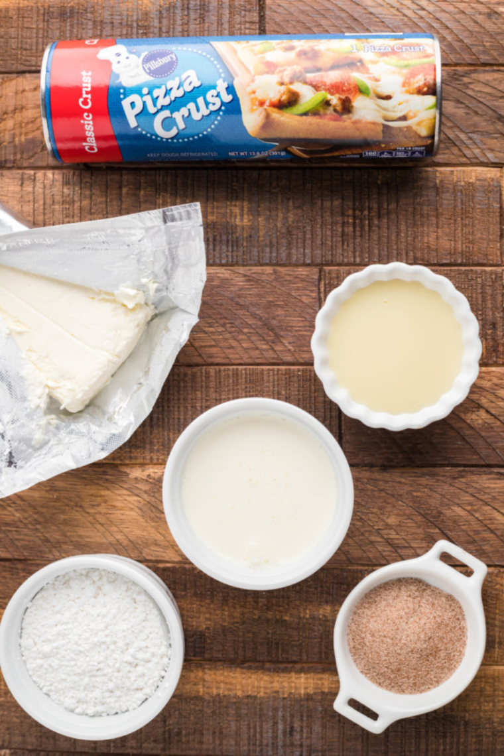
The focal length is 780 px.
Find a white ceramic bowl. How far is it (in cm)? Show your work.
Location: (212, 556)
Opposite edges: (195, 419), (308, 576)
Size in the image = √((308 − 195)² + (576 − 419)²) = 193 px
Real size ≈ 10.1 cm
Depth = focal length × real size ÷ size in the image = 780 × 10.1 ÷ 193 = 40.8 cm
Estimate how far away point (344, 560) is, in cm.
43.9
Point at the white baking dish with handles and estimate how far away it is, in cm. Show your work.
Location: (450, 686)
Opposite edges: (357, 723), (469, 554)
Size in the image = √((469 − 357)² + (723 − 554)²) = 203 px
Real size ≈ 10.7 cm
Depth = focal length × real size ÷ size in the image = 780 × 10.7 ÷ 203 = 41.1 cm
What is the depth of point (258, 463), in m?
0.413
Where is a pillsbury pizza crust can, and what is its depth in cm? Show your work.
Location: (243, 97)
Opposite edges: (41, 101), (440, 95)
Size in the image = √((440 − 41)² + (101 − 95)²) = 399 px
Real size ≈ 21.0 cm
Depth = focal length × real size ÷ size in the image = 780 × 21.0 ÷ 399 = 41.1 cm
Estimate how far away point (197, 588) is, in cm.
44.2
